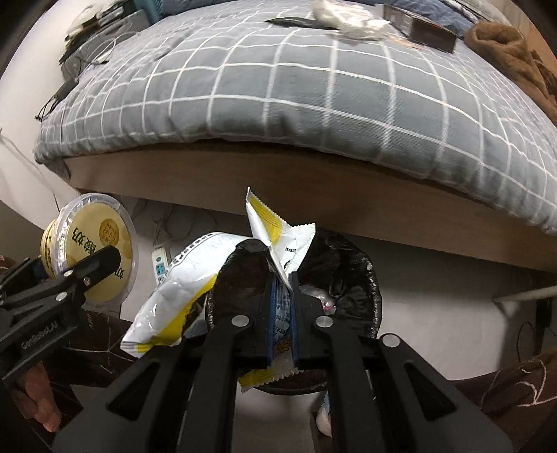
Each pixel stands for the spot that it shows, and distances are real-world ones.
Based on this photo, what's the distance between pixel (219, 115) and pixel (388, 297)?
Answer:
58.6 cm
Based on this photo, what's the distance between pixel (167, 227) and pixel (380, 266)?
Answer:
69.2 cm
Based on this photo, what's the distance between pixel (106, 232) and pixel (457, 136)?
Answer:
28.6 cm
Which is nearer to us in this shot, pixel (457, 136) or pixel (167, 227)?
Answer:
Pixel (457, 136) is in front.
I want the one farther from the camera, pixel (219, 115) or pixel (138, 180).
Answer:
It's pixel (138, 180).
